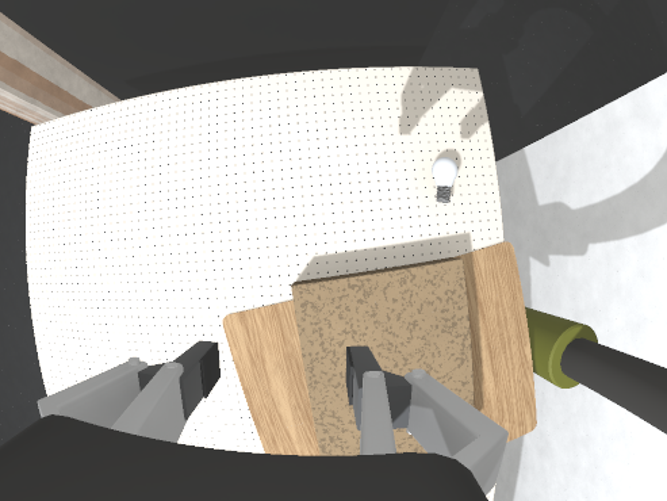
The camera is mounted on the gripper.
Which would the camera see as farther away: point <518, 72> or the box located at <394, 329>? Point <518, 72>.
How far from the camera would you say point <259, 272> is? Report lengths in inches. 15.5 in.
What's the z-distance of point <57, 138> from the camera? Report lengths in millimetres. 387 mm.
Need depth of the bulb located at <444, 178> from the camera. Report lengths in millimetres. 370 mm.
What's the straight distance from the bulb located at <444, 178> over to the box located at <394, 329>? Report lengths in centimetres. 17.0 cm.
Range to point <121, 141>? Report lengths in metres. 0.389 m.
